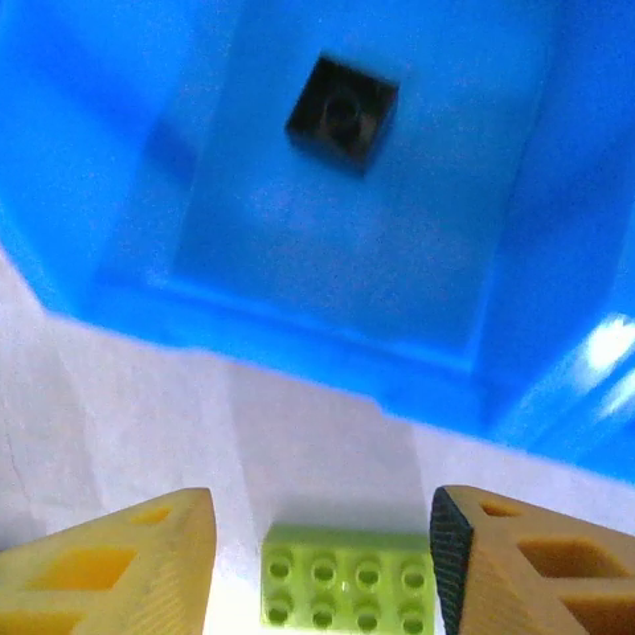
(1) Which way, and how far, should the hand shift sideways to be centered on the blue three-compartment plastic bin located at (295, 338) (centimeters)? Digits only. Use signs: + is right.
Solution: -0.8
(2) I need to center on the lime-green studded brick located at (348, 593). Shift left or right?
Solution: right
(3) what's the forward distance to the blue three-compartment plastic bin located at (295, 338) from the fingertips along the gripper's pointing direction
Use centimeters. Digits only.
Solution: 7.3
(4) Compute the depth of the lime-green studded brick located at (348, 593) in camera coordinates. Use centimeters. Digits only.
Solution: 18.7
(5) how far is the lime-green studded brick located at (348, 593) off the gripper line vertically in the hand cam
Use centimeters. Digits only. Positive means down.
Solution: 9.9
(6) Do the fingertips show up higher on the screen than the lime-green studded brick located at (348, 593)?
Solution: yes
